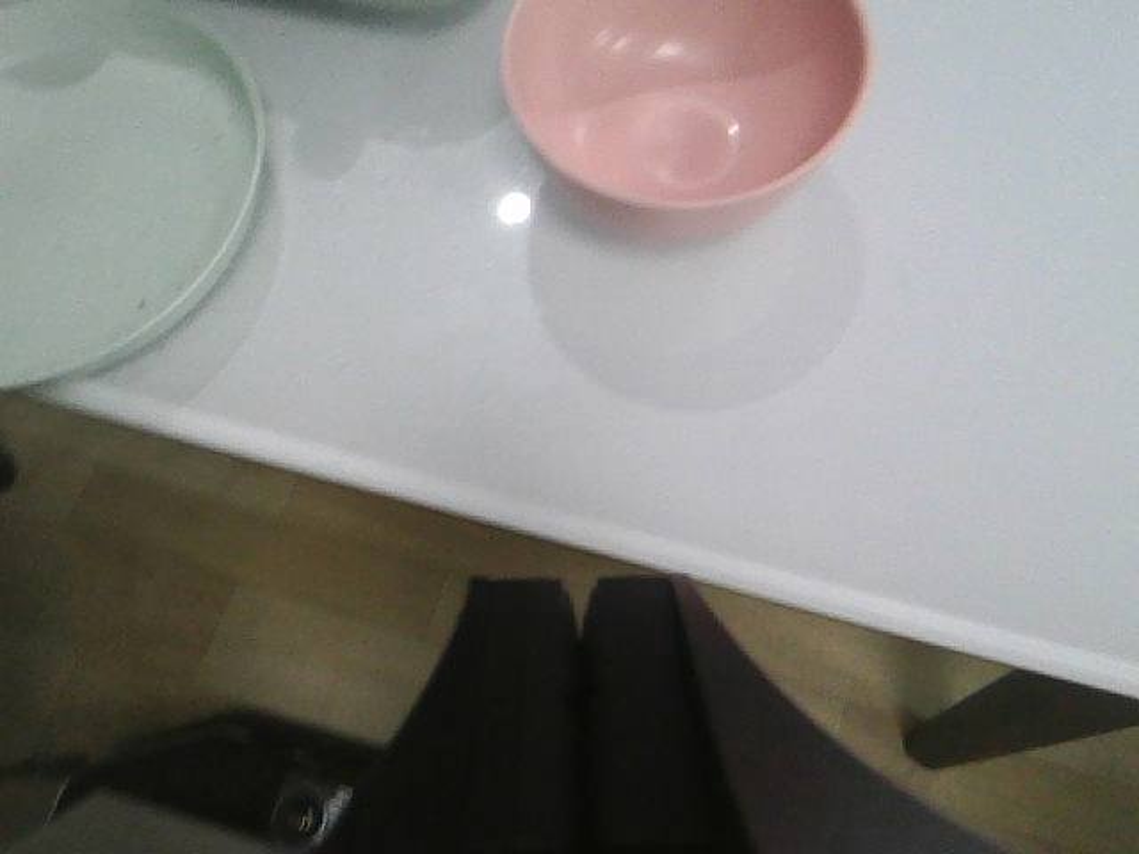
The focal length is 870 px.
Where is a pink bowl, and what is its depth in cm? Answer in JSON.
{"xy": [673, 105], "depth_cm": 37.5}
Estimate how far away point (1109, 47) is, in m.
0.395
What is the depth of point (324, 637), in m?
1.097
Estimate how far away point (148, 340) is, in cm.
34.0
